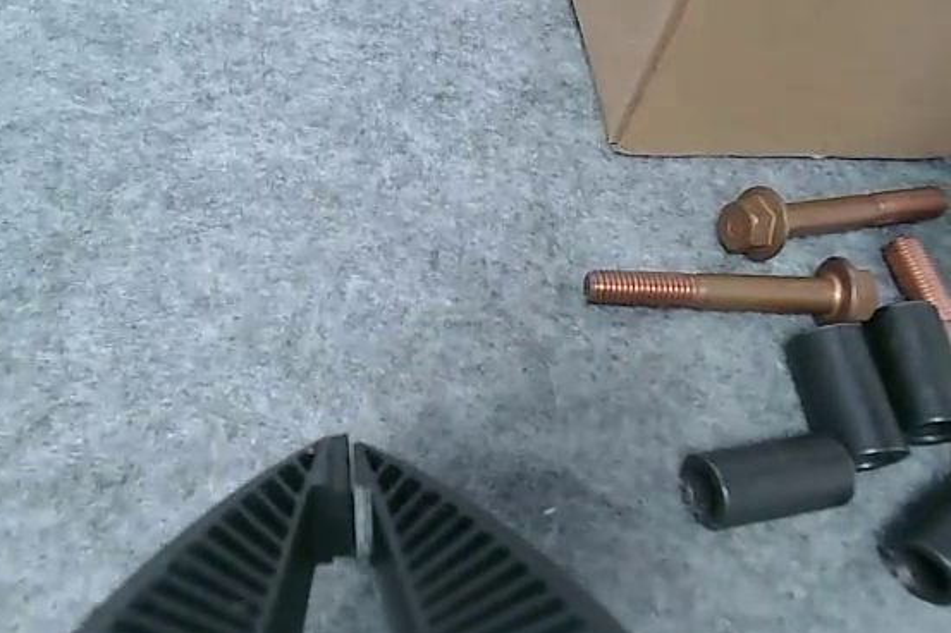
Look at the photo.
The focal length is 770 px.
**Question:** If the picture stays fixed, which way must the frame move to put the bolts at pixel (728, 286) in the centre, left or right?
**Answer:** right

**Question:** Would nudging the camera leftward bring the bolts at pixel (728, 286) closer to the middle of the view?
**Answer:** no

